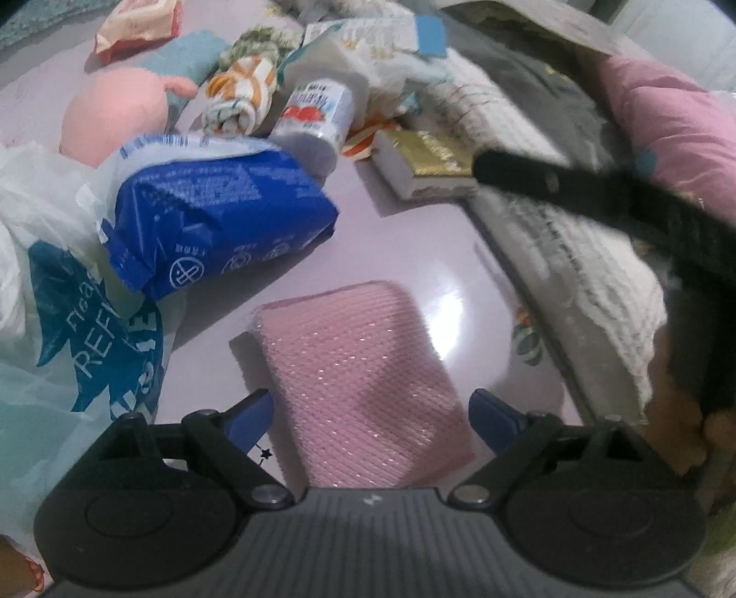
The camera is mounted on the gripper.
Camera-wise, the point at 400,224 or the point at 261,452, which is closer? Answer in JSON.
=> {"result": "point at 261,452"}
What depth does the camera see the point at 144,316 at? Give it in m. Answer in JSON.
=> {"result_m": 0.135}
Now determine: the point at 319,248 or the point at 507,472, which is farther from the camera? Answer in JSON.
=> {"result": "point at 319,248"}
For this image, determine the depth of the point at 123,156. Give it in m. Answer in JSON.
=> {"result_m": 0.108}
